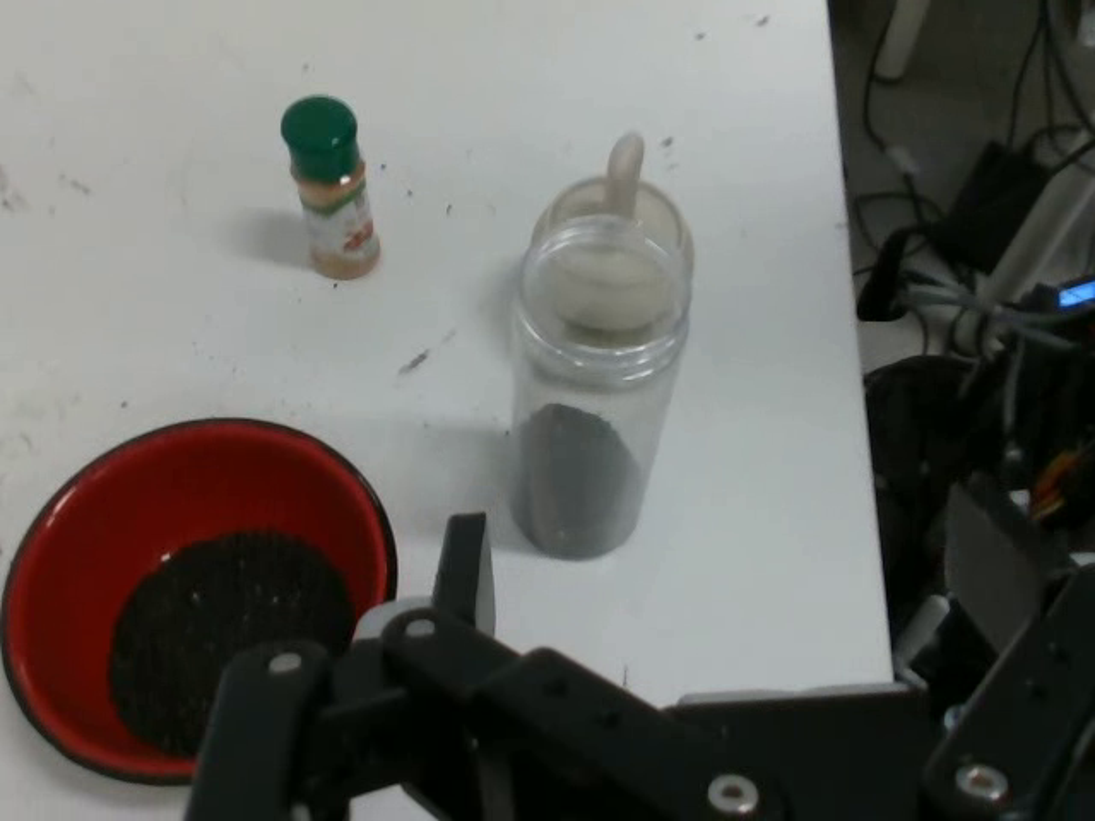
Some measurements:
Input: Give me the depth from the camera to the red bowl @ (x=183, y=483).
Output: 46.7 centimeters.
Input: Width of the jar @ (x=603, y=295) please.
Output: 5.8 centimeters.
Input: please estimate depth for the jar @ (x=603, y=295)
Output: 34.7 centimeters.
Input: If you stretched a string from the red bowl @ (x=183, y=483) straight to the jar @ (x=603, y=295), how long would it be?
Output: 22.9 centimeters.
